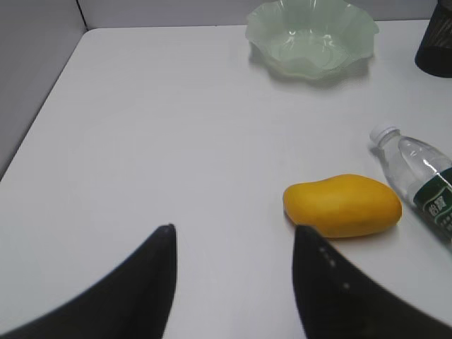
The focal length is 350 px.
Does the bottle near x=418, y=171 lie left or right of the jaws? right
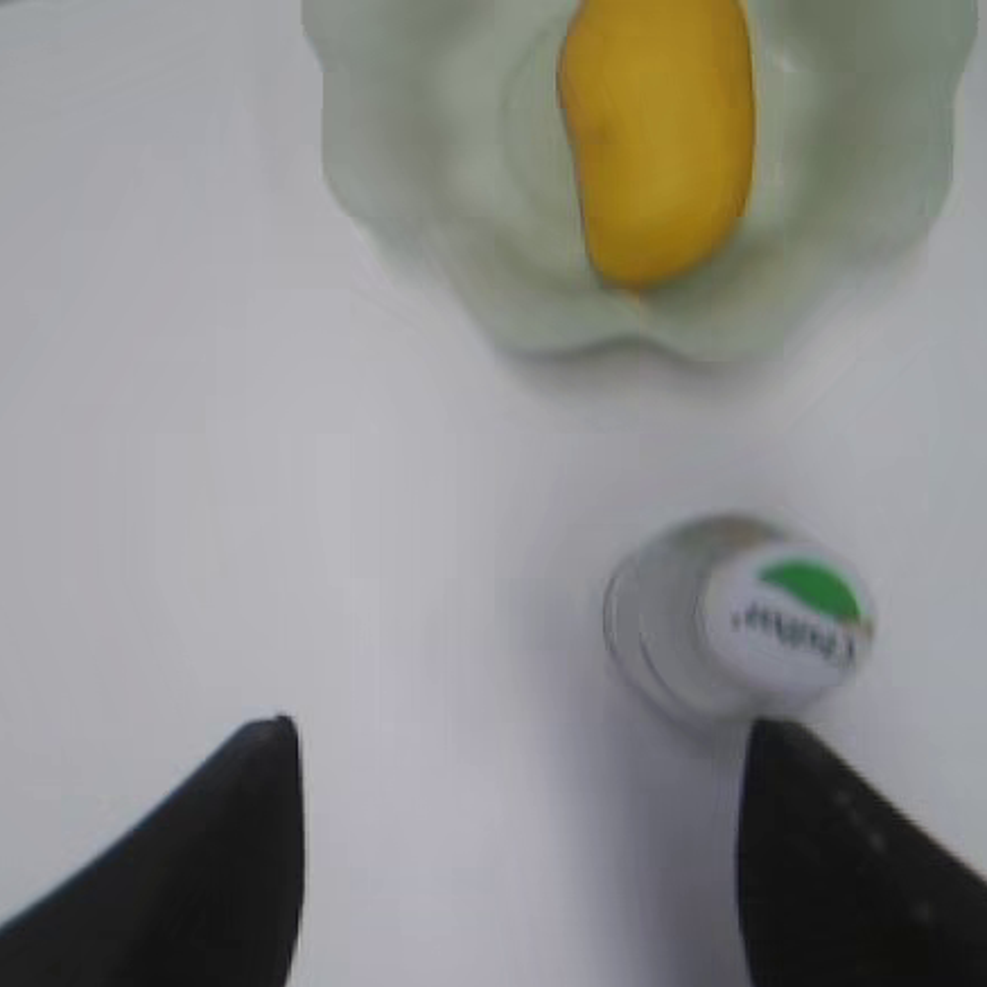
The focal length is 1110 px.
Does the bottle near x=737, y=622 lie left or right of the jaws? right
